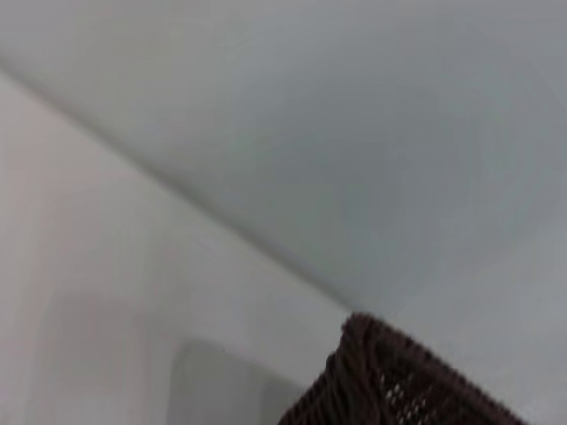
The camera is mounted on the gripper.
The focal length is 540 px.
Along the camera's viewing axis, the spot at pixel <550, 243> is 474 millimeters out.
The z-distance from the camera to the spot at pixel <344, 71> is 338 millimeters.
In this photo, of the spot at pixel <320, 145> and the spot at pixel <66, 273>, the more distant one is the spot at pixel <320, 145>.
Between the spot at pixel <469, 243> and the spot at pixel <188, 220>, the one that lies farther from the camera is the spot at pixel <469, 243>.
